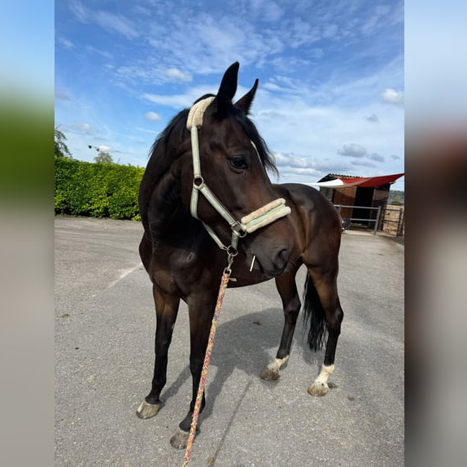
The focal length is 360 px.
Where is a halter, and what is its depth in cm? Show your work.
Location: (214, 201)
Opposite edges: (188, 115), (250, 232)
Size in the image = √((250 − 188)² + (232 − 115)²) = 132 px
Physical size ≈ 49.0 cm
Distance = focal length × physical size / size in the image = 360 × 49.0 / 132 = 133.6 cm
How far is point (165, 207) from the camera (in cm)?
156.4
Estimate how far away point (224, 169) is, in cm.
134.5
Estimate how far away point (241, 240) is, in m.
1.387
